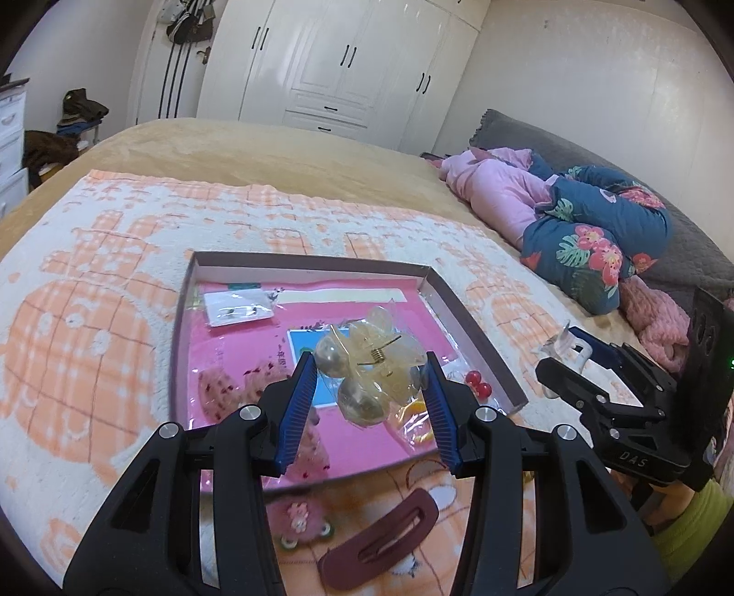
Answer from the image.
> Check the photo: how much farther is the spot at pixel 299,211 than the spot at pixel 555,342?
295 mm.
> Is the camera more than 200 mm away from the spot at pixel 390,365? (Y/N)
N.
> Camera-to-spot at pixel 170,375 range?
148 mm.
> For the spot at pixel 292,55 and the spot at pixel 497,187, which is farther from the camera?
The spot at pixel 292,55.
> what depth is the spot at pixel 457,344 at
329 mm.
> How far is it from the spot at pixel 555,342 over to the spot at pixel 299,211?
416 mm.
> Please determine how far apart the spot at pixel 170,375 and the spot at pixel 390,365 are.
148 mm.
